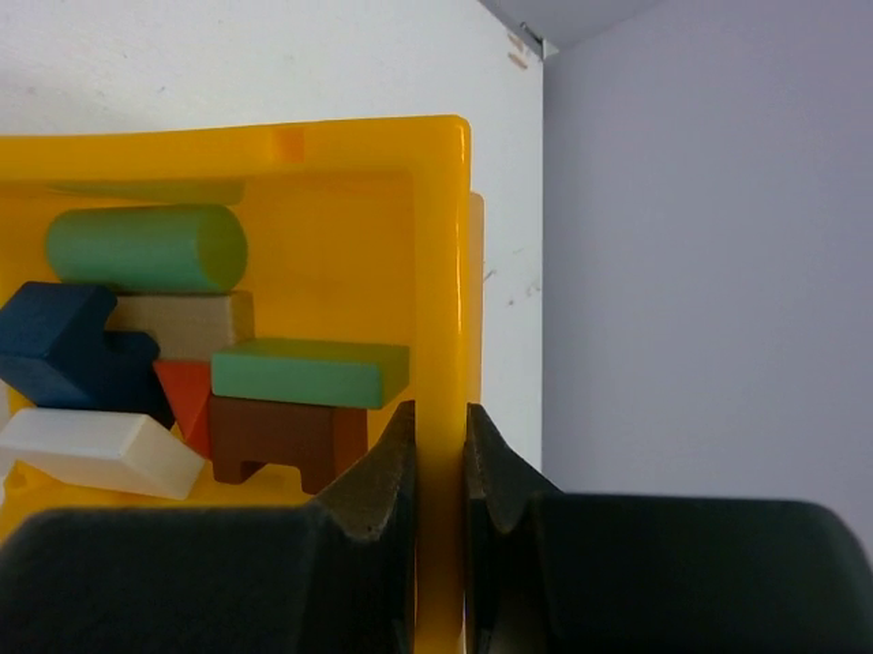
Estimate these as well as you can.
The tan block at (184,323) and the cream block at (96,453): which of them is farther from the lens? the tan block
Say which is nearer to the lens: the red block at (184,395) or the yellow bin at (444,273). the yellow bin
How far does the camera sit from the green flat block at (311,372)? 14.2 cm
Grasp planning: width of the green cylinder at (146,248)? 2.5 cm
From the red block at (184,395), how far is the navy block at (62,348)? 3.3 cm
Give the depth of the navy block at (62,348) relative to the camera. 13.3 cm
